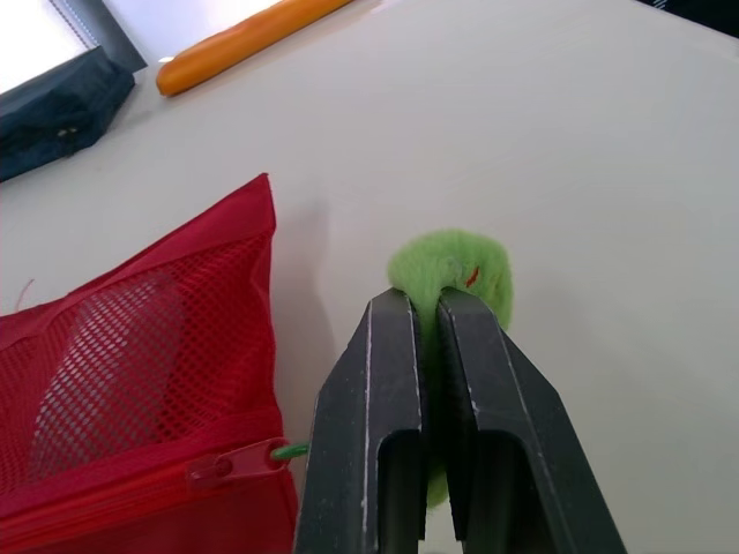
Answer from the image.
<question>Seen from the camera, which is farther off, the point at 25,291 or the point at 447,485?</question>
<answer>the point at 25,291</answer>
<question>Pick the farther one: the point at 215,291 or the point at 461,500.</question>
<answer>the point at 215,291</answer>
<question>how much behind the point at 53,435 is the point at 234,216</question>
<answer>56 mm</answer>
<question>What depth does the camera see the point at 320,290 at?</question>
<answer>197 mm</answer>
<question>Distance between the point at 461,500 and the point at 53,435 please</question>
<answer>157 mm</answer>
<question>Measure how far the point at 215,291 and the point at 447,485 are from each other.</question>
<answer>142 mm</answer>
